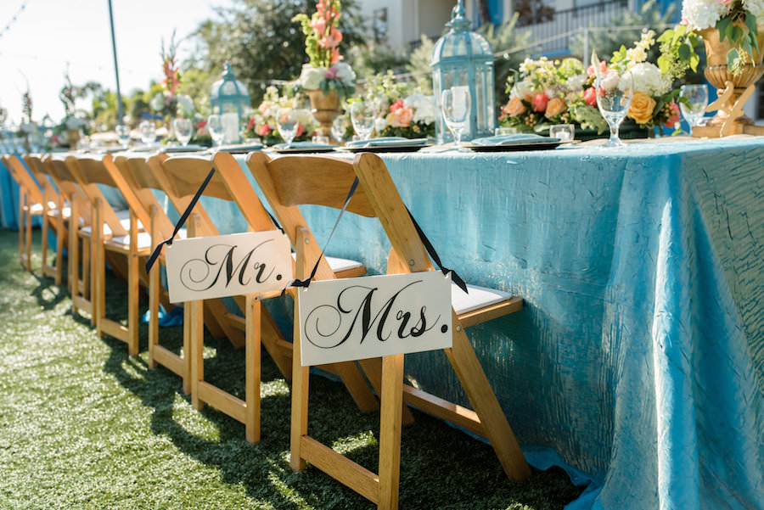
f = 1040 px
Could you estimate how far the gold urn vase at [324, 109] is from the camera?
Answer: It's about 3.98m away.
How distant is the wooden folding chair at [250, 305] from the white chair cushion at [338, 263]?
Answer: Just about 0.31m.
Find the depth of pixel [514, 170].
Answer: Roughly 2.33m.
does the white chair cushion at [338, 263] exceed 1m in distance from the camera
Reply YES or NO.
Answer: YES
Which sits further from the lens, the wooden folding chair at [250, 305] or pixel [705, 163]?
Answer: That's the wooden folding chair at [250, 305].
